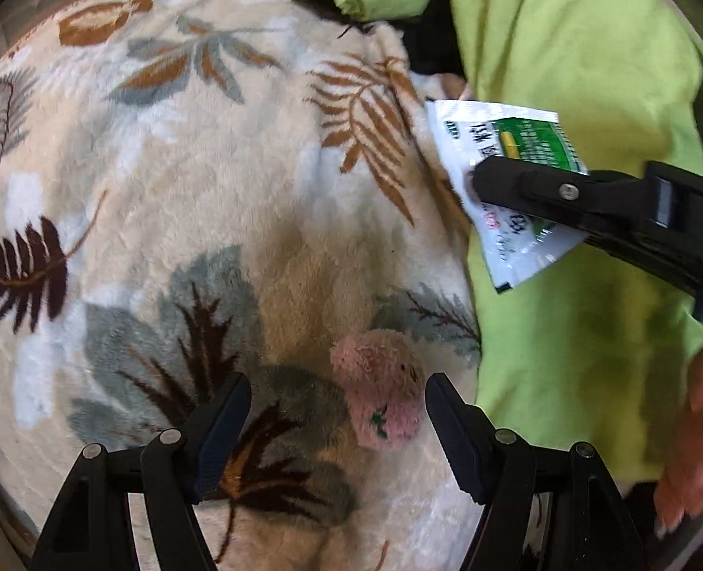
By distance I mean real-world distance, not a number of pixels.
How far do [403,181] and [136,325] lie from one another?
0.593ft

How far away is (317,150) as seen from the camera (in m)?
0.172

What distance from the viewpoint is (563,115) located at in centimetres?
12.4

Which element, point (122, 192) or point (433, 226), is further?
point (433, 226)

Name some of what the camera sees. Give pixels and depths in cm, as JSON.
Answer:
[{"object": "leaf-patterned blanket", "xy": [196, 203], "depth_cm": 13.8}, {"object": "small pink plush toy", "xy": [383, 392], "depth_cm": 12.2}]

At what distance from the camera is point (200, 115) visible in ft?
0.488

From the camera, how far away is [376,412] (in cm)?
12.1

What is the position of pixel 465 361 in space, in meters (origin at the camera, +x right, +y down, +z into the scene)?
(0.072, 0.047, 0.173)

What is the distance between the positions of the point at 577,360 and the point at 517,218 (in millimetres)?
83

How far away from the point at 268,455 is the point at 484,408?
129 mm

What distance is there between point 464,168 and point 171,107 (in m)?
0.177

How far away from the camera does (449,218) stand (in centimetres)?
20.0

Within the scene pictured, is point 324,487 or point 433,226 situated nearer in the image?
point 324,487

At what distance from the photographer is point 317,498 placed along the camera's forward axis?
0.403 feet

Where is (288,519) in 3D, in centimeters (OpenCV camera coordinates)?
(-3.1, 11.8, 11.4)

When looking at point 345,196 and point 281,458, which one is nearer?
point 281,458

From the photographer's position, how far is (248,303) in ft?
0.452

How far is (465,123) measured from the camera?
4.17 inches
